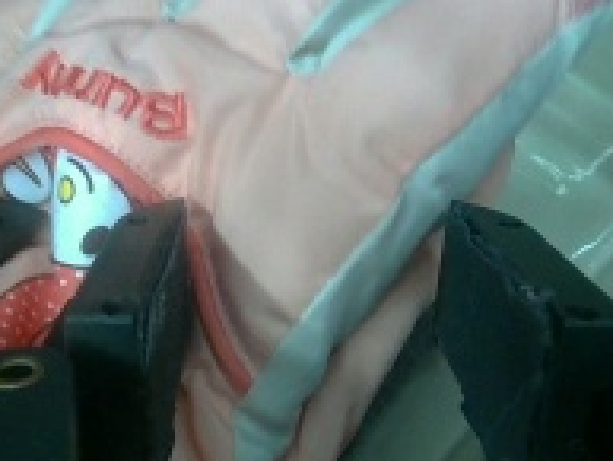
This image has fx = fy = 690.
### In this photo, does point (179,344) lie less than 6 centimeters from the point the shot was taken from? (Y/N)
N

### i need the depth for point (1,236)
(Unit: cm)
Estimated at 9.8 centimeters.

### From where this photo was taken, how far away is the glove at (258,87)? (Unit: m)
It's roughly 0.096 meters from the lens.

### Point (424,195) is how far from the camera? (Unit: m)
I'd say 0.096 meters.

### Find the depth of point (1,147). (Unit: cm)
9.9 centimeters.

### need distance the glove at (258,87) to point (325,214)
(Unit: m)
Roughly 0.021 meters in a straight line.

